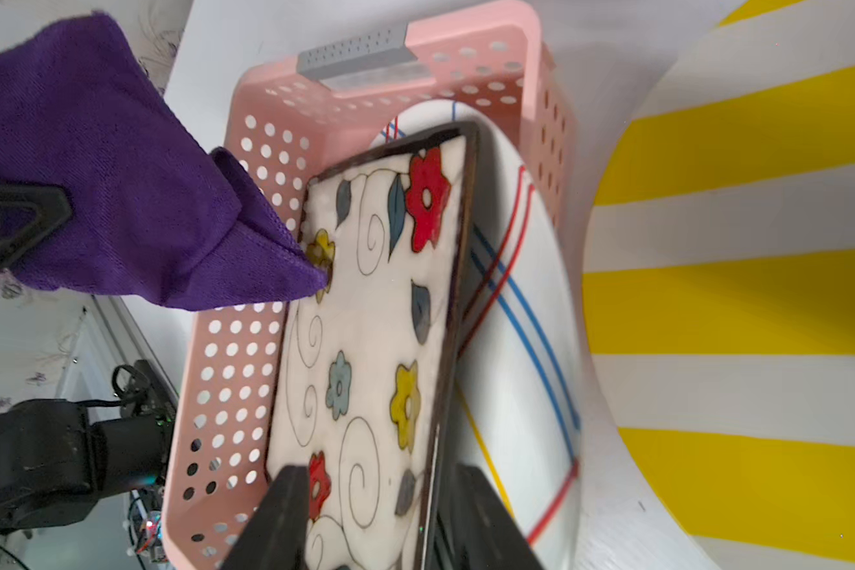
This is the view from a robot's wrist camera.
The cloth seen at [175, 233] lies to the gripper's left.
Relative to the end effector, the round plate seen at [512, 430] falls on the right.
The cloth has a depth from the camera of 24 cm.
The gripper's remaining advance to be level with the flowered square dish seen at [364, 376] is 11 cm.
